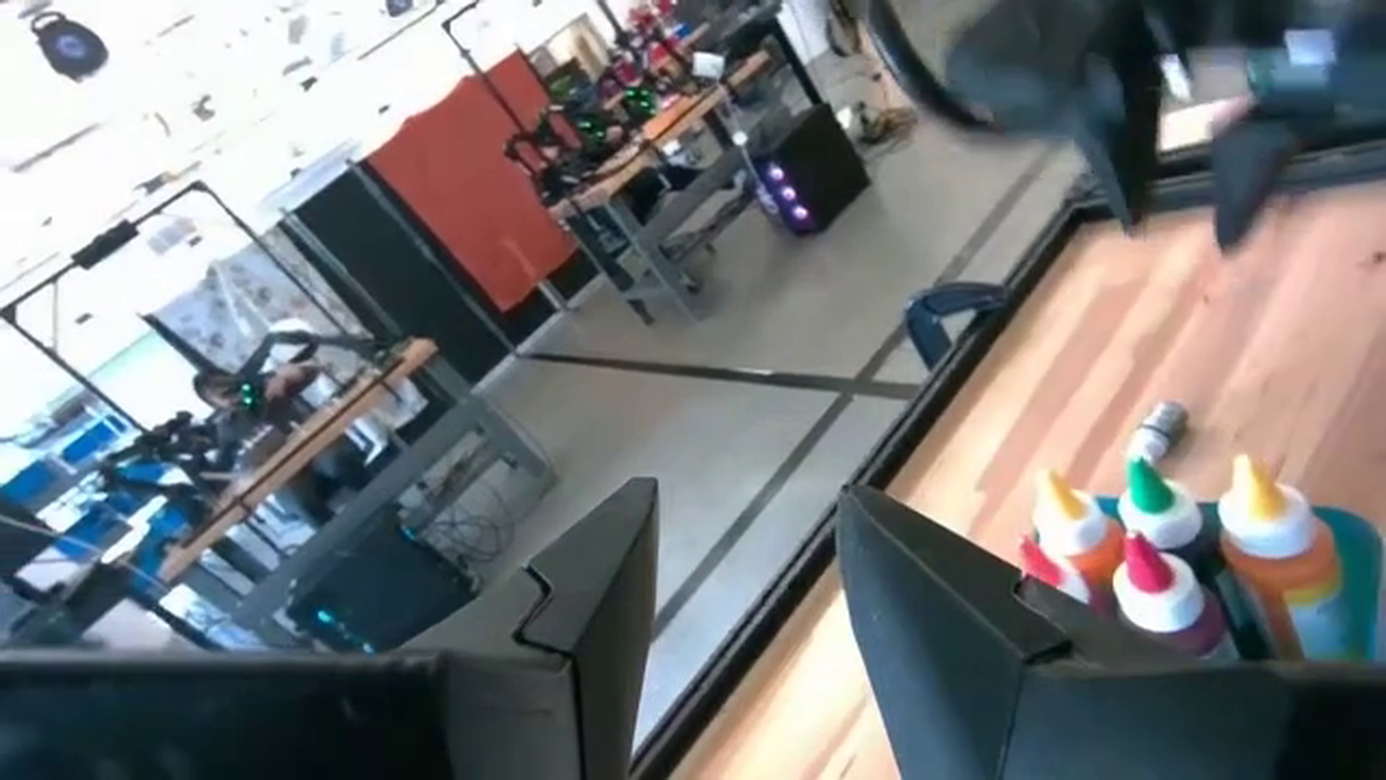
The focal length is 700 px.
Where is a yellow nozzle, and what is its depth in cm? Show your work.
Position in the image: (1259, 495)
Edges: (1235, 465), (1278, 517)
Span in the image = √((1278 − 1235)² + (517 − 465)²) = 67 px
Physical span ≈ 2.4 cm
Distance from the camera = focal length × physical span ÷ span in the image = 700 × 2.4 ÷ 67 = 25.1 cm
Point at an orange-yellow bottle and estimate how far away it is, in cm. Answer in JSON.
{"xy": [1278, 538], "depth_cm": 25.6}
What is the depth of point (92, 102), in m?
3.672
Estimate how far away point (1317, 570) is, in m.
0.256
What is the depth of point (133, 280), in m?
3.608
